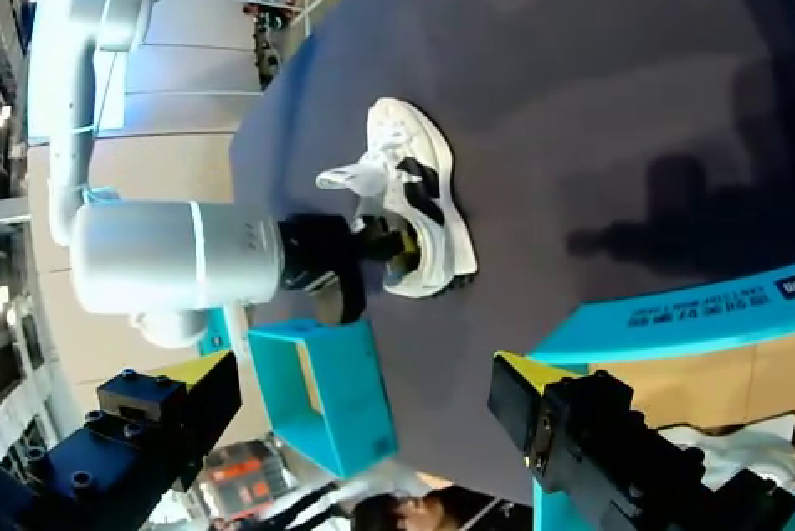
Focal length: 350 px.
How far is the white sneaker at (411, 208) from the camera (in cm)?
45.5
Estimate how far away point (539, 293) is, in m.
0.385
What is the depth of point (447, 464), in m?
0.521
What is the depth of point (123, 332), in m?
1.895
